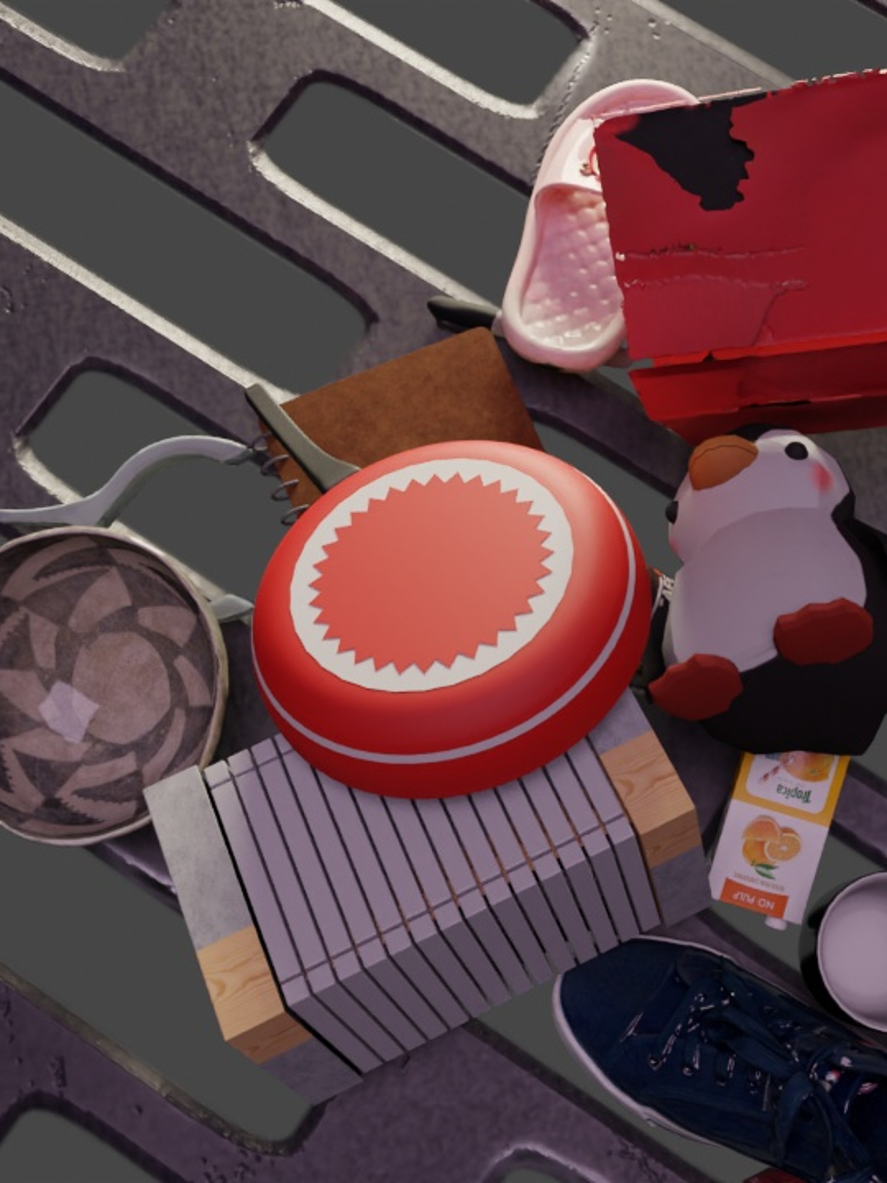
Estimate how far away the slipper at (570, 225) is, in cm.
96.3
